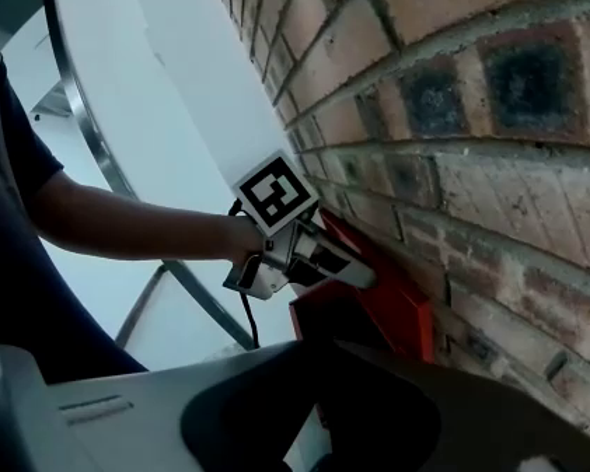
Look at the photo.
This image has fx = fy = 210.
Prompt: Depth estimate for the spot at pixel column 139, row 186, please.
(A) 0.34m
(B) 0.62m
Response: B

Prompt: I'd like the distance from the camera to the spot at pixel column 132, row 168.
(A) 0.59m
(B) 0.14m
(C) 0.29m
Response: A

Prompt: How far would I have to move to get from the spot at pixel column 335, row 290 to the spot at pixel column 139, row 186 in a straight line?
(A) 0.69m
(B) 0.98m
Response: A

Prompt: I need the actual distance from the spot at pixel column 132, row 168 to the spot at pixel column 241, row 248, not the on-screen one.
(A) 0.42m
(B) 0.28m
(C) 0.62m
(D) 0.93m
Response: C

